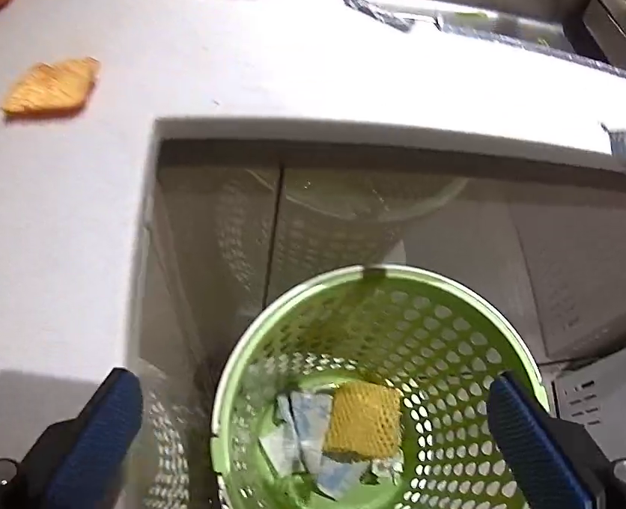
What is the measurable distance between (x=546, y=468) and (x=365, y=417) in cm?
47.5

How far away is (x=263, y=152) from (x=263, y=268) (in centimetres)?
16.7

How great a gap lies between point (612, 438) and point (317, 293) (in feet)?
2.97

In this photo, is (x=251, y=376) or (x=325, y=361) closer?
(x=251, y=376)

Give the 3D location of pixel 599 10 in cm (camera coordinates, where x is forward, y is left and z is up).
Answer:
(56.7, -46.6, 39.9)

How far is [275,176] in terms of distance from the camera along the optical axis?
0.944 feet

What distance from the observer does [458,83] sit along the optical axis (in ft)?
0.85

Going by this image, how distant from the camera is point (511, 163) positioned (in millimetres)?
273

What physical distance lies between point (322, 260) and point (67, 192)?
252mm

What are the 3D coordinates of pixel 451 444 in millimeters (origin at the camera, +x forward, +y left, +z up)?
(461, -153, -209)

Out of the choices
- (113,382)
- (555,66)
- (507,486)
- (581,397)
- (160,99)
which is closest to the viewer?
(113,382)

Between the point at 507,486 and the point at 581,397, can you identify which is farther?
the point at 581,397

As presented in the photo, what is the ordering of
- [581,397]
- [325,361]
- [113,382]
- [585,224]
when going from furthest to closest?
[581,397], [325,361], [585,224], [113,382]

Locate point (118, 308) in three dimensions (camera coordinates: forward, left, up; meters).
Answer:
(0.171, 0.077, -0.021)

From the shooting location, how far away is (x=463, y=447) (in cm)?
43.8

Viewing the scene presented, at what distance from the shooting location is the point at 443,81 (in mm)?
258

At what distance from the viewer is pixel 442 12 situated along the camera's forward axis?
62.8 centimetres

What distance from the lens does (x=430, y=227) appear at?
380 millimetres

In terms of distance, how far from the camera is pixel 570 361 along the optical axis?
3.557 ft

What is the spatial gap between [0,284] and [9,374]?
0.04 m

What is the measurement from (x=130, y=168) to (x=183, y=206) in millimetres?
106

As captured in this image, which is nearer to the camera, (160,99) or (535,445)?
(535,445)

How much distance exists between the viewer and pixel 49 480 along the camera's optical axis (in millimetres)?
66
